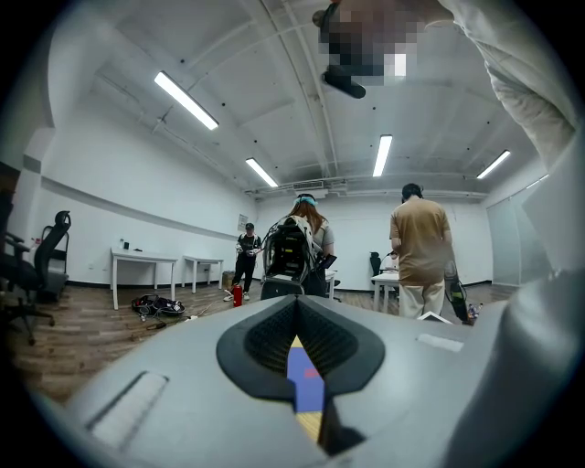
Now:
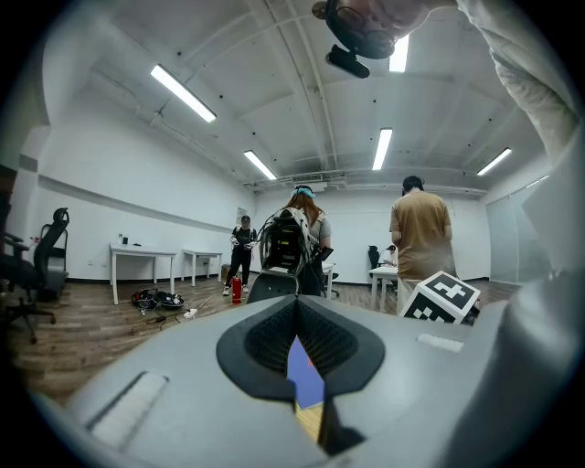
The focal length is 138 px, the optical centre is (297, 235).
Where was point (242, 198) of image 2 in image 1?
[244, 205]
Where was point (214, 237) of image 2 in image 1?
[215, 243]
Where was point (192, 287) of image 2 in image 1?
[192, 294]
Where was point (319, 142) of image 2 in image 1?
[320, 149]
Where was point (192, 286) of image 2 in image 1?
[192, 293]
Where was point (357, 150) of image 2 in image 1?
[358, 157]
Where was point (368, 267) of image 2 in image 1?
[370, 274]
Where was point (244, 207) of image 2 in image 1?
[245, 214]
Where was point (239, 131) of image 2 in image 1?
[241, 139]
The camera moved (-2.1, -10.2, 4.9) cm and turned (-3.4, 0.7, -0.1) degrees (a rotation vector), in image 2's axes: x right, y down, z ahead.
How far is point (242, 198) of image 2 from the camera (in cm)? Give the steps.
In image 1: (244, 205)
Lens distortion: small
Without the rotation = (244, 205) rotated by (3.4, -0.7, 0.1) degrees = (241, 196)
Shift in y = 196 - 198 = -2 px, too small to triangulate
Depth ≈ 929.2 cm
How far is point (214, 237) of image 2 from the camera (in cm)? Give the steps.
In image 1: (215, 243)
Lens distortion: too large to triangulate
Depth ≈ 736.5 cm
